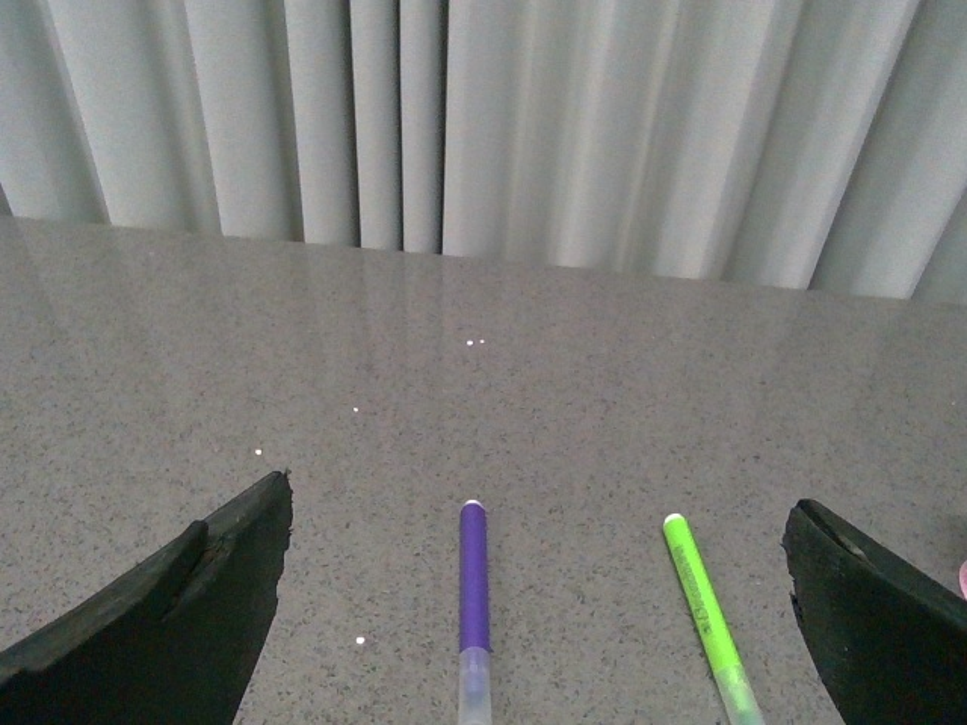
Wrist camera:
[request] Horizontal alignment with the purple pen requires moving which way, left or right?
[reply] left
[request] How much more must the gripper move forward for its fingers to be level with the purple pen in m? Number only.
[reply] 0.132
